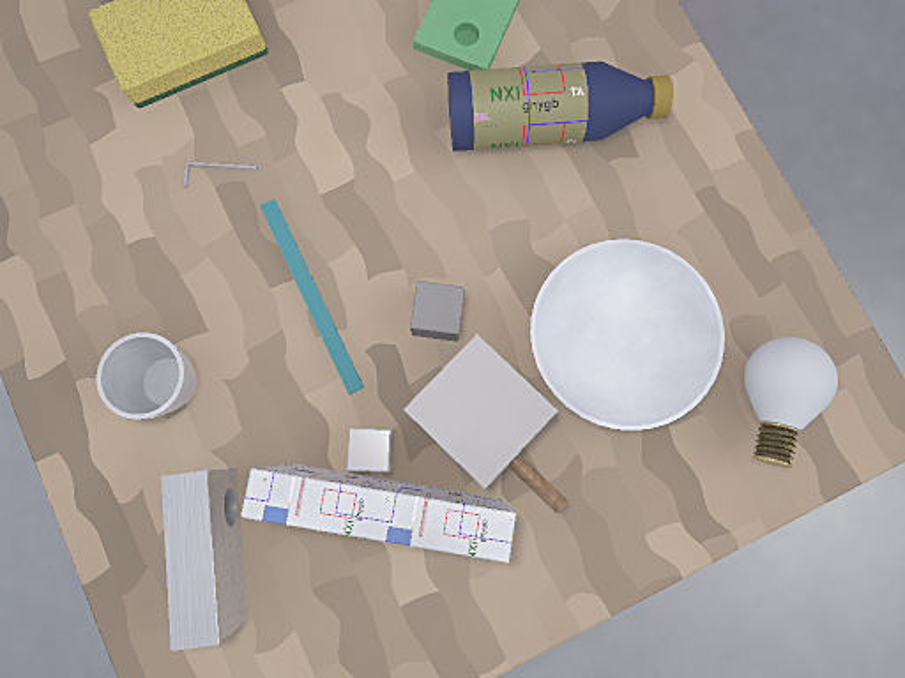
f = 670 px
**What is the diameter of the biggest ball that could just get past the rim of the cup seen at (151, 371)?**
around 5.1 cm

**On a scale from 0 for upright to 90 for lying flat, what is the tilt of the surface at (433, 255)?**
around 90°

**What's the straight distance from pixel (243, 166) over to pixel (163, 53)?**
around 9.9 cm

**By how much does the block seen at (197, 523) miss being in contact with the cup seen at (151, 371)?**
around 4.0 cm

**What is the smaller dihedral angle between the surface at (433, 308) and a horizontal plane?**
around 0°

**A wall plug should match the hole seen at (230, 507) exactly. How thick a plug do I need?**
around 2.6 cm

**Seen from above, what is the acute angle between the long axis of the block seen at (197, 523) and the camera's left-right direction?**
around 83°

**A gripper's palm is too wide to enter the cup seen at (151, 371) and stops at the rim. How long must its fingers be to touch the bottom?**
around 4.4 cm

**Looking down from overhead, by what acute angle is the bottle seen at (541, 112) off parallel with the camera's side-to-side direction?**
around 5°

